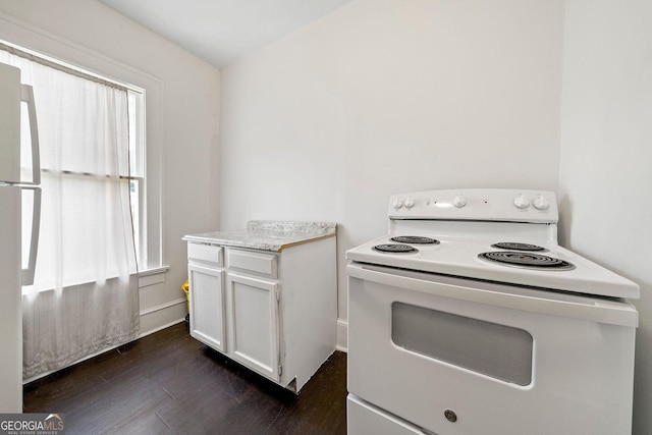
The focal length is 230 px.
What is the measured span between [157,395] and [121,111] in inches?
75.6

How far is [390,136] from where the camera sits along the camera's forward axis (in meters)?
1.48

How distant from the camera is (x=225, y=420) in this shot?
111 cm

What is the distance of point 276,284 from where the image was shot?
1.20 meters

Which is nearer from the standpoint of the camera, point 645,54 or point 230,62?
point 645,54

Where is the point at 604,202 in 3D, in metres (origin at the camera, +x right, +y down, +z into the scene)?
(0.91, -0.05, 0.75)

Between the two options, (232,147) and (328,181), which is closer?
(328,181)

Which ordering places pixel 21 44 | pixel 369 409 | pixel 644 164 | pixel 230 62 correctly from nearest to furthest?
pixel 644 164 → pixel 369 409 → pixel 21 44 → pixel 230 62

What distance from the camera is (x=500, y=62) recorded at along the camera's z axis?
3.87ft

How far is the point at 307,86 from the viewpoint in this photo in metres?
1.79

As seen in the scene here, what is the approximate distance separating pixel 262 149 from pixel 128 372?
6.01 ft

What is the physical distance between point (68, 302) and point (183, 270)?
745 mm

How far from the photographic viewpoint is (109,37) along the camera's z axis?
1.64m

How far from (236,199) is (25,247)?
133 cm

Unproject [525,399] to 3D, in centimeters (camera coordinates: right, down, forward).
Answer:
(50, 46, 57)

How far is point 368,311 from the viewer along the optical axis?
797 millimetres

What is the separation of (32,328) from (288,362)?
1.55 meters

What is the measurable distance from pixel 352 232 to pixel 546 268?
1.10 metres

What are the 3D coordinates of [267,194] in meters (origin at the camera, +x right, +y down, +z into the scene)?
(-0.53, -0.21, 2.05)

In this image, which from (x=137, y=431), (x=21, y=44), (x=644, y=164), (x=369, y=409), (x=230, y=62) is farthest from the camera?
(x=230, y=62)

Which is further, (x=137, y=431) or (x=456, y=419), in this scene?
(x=137, y=431)

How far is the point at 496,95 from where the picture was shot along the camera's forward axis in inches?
46.9

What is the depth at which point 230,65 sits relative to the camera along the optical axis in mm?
2291
